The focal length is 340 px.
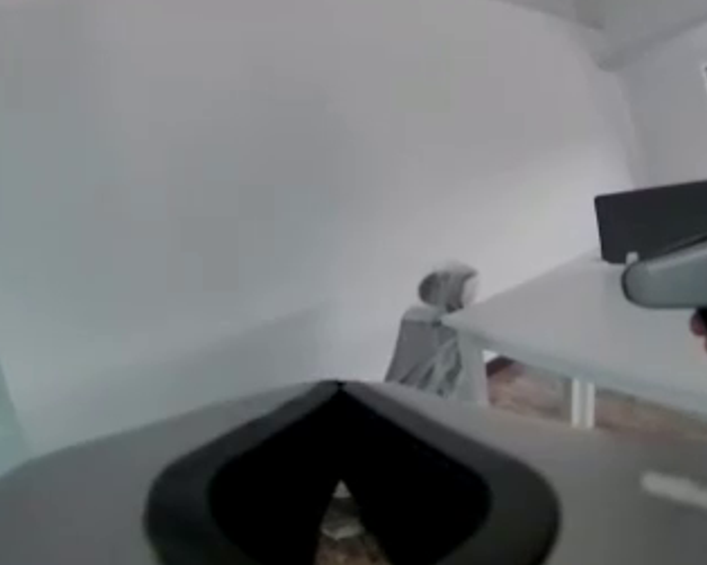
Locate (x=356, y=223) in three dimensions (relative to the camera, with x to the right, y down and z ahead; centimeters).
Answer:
(1.7, -25.6, 146.8)

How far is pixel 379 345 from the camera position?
158.7 centimetres

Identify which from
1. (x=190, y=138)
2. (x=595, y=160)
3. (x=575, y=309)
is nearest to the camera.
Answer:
(x=575, y=309)

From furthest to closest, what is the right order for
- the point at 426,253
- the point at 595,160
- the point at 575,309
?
the point at 595,160, the point at 426,253, the point at 575,309

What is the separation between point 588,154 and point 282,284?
244.2cm

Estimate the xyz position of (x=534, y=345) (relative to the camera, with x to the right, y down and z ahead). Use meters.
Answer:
(0.375, 0.140, 0.678)

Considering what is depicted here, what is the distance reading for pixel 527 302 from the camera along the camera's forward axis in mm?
905

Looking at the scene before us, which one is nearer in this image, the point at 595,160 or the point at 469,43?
the point at 469,43

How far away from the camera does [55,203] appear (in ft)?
3.147

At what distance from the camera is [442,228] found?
65.44 inches

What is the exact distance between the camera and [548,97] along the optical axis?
1961 millimetres

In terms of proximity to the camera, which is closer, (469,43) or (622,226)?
(622,226)

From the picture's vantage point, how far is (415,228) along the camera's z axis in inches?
62.84

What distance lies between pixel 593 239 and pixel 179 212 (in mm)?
2703

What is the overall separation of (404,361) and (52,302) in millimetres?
1335

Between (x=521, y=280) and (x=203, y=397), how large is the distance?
5.841 ft

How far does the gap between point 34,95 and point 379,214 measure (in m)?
1.559

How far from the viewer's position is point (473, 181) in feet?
5.648

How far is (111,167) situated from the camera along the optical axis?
1.028 meters

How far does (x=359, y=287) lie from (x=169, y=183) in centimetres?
90.3

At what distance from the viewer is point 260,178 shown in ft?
4.167

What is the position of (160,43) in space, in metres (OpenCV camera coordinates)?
(-0.782, -0.948, 1.014)
